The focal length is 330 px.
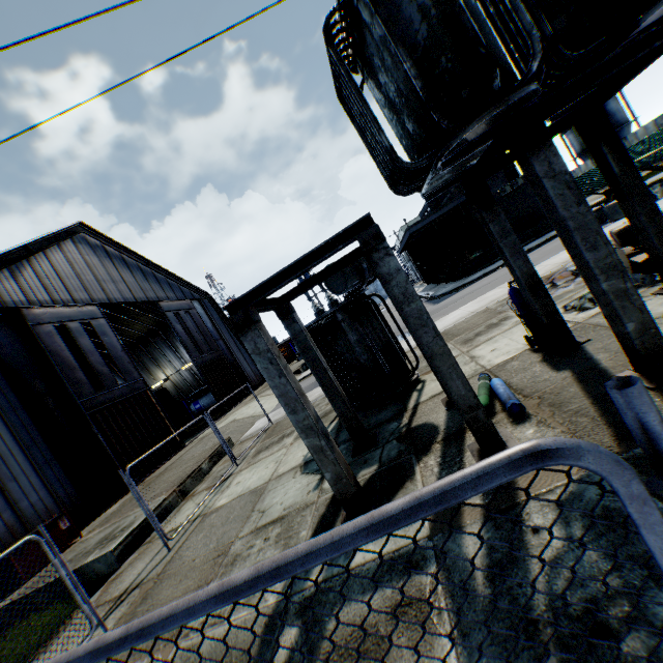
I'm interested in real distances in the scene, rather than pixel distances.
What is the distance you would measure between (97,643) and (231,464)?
12088mm

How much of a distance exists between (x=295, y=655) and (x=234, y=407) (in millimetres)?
25756

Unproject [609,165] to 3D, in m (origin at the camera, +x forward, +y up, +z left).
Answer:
(5.74, 2.88, -4.81)

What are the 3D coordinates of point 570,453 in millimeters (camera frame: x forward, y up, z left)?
(798, -293, -575)

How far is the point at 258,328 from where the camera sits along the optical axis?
475 cm

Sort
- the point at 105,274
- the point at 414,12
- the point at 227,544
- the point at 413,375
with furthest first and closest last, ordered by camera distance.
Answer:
the point at 105,274 → the point at 413,375 → the point at 227,544 → the point at 414,12

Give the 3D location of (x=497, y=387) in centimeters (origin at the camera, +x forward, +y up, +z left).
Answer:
(573, -98, -287)

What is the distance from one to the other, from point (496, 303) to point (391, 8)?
35.0 ft

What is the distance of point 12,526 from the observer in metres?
12.0

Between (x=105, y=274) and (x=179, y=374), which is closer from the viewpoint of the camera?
(x=105, y=274)

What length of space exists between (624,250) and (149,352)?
3978 centimetres

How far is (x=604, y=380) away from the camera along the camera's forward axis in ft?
15.3

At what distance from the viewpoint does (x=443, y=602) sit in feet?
9.78

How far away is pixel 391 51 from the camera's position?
4.37 m

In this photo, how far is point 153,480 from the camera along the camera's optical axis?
1547cm

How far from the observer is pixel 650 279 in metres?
6.67

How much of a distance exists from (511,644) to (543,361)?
495 centimetres

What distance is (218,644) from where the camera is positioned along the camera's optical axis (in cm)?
405

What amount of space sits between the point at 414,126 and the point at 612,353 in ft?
15.2

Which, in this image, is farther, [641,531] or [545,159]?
[545,159]

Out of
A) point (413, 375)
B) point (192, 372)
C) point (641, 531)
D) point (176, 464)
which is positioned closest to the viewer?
point (641, 531)

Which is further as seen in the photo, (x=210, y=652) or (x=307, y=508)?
(x=307, y=508)

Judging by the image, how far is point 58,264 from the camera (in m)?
19.8
